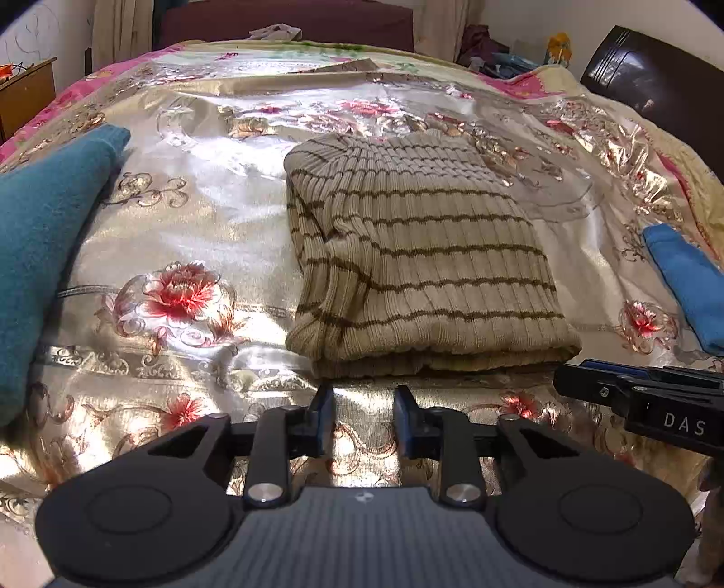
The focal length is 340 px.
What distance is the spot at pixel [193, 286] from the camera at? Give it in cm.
20.5 centimetres.
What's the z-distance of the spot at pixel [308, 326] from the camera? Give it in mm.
163 millimetres.
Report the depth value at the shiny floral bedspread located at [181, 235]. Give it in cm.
23.0 centimetres.
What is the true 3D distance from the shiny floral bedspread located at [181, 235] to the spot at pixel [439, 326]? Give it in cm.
20.2 centimetres.
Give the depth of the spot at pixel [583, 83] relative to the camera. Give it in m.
1.024 metres.
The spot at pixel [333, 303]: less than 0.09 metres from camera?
No.
